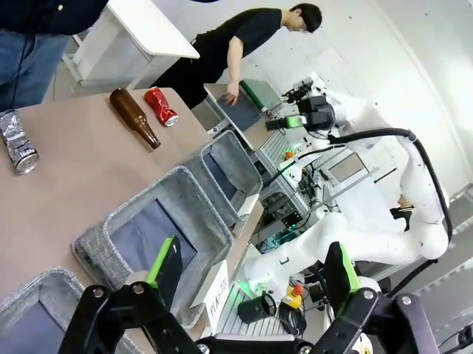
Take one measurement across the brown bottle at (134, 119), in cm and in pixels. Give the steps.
True size ≈ 5.5 cm
Edge pixels: (128, 125), (144, 112)
Size in pixels = √((144 − 128)² + (125 − 112)²) = 21 px
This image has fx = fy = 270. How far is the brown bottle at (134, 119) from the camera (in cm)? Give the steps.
Depth = focal length × true size / size in pixels = 270 × 5.5 / 21 = 70.7 cm
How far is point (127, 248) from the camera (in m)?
0.479
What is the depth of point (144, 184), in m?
0.625
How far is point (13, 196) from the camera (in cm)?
34.8
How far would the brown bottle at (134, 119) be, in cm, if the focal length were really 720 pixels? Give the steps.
Depth = focal length × true size / size in pixels = 720 × 5.5 / 21 = 188.6 cm
